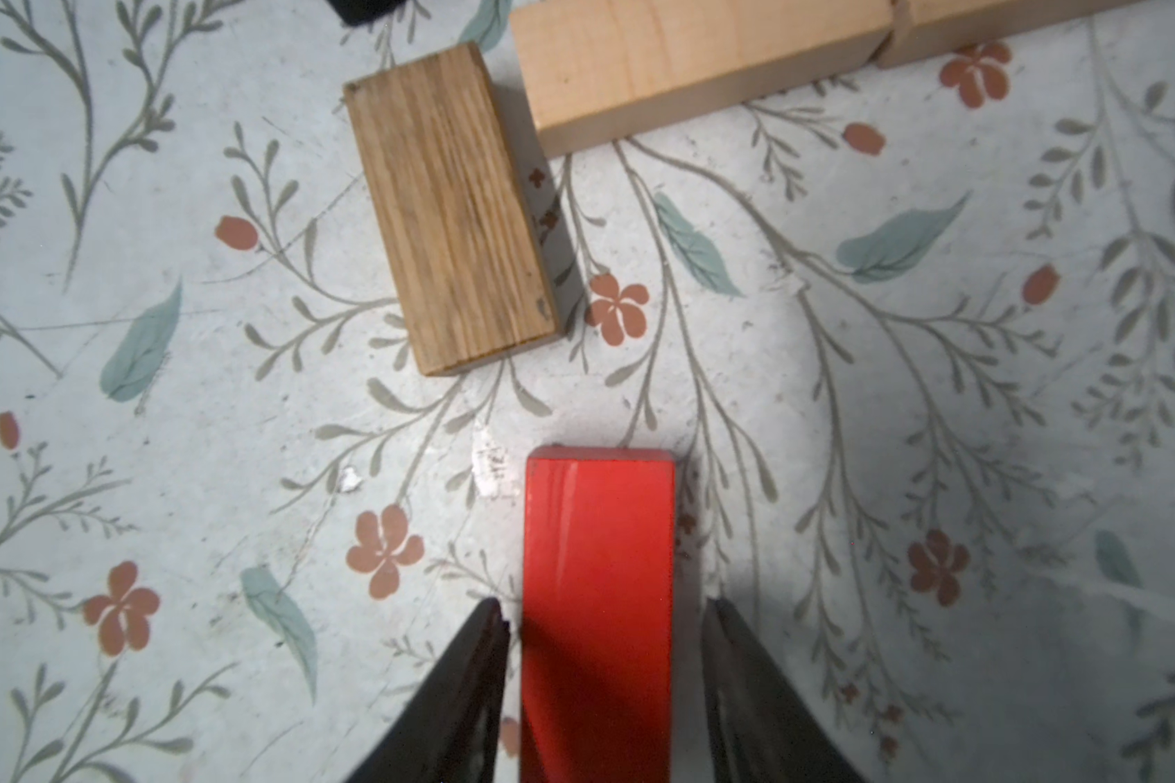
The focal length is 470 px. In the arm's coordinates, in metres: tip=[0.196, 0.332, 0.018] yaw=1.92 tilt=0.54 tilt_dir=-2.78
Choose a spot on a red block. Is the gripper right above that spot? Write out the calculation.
Red block: at (596, 563)
Where the gripper would land: (609, 625)
Error right in the picture ≈ -0.002 m
Error up in the picture ≈ 0.015 m
Picture right, in the arm's axes = (cos(yaw), sin(yaw)) = (cos(1.92), sin(1.92)) = (-0.342, 0.940)
Picture up, in the arm's axes = (-sin(yaw), cos(yaw)) = (-0.940, -0.342)
Move = error right · picture right + error up · picture up = -0.002 · (-0.342, 0.940) + 0.015 · (-0.940, -0.342) = (-0.013, -0.007) m
Goal = tip + move = (0.196, 0.332) + (-0.013, -0.007) = (0.183, 0.325) m
Length of the move = √((-0.013)² + (-0.007)²) = 0.015 m
Lined up (within 0.02 m)? 0.015 < 0.02, so yes
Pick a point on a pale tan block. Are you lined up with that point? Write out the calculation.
Pale tan block: at (695, 45)
Where the gripper would land: (609, 625)
Error right in the picture ≈ 0.017 m
Error up in the picture ≈ 0.111 m
Picture right, in the arm's axes = (cos(yaw), sin(yaw)) = (cos(1.92), sin(1.92)) = (-0.342, 0.940)
Picture up, in the arm's axes = (-sin(yaw), cos(yaw)) = (-0.940, -0.342)
Move = error right · picture right + error up · picture up = 0.017 · (-0.342, 0.940) + 0.111 · (-0.940, -0.342) = (-0.110, -0.022) m
Goal = tip + move = (0.196, 0.332) + (-0.110, -0.022) = (0.086, 0.310) m
Length of the move = √((-0.110)² + (-0.022)²) = 0.112 m
Lined up (within 0.02 m)? 0.112 ≥ 0.02, so no
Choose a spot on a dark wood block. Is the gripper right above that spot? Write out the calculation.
Dark wood block: at (453, 210)
Where the gripper would land: (609, 625)
Error right in the picture ≈ -0.032 m
Error up in the picture ≈ 0.079 m
Picture right, in the arm's axes = (cos(yaw), sin(yaw)) = (cos(1.92), sin(1.92)) = (-0.342, 0.940)
Picture up, in the arm's axes = (-sin(yaw), cos(yaw)) = (-0.940, -0.342)
Move = error right · picture right + error up · picture up = -0.032 · (-0.342, 0.940) + 0.079 · (-0.940, -0.342) = (-0.063, -0.057) m
Goal = tip + move = (0.196, 0.332) + (-0.063, -0.057) = (0.133, 0.275) m
Length of the move = √((-0.063)² + (-0.057)²) = 0.085 m
Lined up (within 0.02 m)? 0.085 ≥ 0.02, so no
